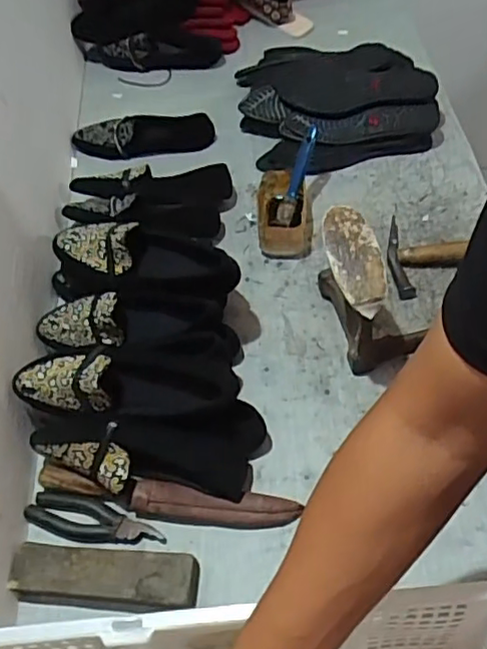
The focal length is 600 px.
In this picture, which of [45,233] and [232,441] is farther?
[45,233]

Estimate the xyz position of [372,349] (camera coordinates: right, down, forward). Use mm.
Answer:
(167, 32, 777)

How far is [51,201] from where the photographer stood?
968 millimetres

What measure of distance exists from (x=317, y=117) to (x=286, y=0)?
14.66 inches

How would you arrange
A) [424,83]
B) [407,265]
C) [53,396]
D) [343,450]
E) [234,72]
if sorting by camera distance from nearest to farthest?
1. [343,450]
2. [53,396]
3. [407,265]
4. [424,83]
5. [234,72]

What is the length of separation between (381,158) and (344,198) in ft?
0.347

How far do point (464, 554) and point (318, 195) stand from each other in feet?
1.841

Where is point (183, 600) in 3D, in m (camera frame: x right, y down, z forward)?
(-0.061, 0.285, 0.632)

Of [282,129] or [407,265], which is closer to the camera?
[407,265]

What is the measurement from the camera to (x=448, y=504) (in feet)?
1.327

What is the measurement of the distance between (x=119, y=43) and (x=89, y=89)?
107 millimetres

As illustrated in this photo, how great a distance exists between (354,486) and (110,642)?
9.92 inches

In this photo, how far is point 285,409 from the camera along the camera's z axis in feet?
2.531

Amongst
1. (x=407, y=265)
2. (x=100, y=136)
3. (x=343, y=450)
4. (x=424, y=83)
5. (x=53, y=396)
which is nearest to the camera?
(x=343, y=450)

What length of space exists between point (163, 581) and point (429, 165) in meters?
0.721

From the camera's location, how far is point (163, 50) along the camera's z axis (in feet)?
3.784

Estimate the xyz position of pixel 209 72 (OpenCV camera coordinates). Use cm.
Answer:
(-6.5, -49.2, 117.5)

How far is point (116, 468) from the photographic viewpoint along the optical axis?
688mm

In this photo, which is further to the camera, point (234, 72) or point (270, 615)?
point (234, 72)

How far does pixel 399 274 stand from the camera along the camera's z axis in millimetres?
839

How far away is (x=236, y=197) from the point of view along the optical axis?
0.988 metres

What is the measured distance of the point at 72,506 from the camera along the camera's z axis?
0.725m

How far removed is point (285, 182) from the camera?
934 millimetres
